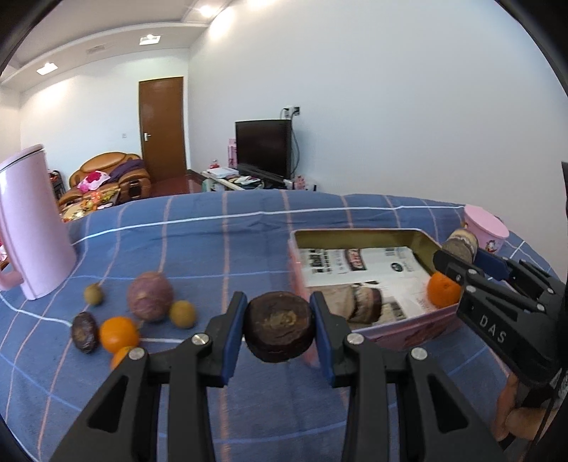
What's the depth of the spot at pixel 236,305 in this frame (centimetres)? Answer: 10.0 centimetres
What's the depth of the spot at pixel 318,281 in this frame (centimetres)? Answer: 24.6 centimetres
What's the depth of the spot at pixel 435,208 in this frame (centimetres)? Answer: 33.3 centimetres
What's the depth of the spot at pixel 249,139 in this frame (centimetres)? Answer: 175.1 centimetres
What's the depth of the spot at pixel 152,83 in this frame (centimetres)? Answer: 268.7 centimetres
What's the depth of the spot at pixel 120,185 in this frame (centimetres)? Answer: 235.8 centimetres
